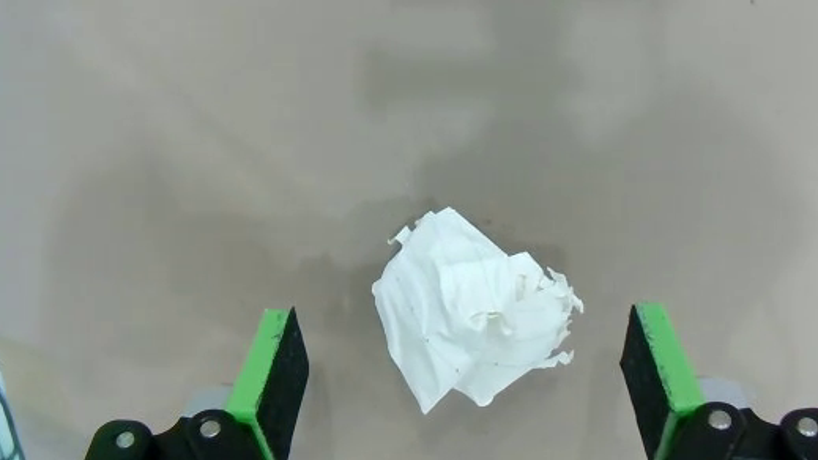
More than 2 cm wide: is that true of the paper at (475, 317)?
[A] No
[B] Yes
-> B
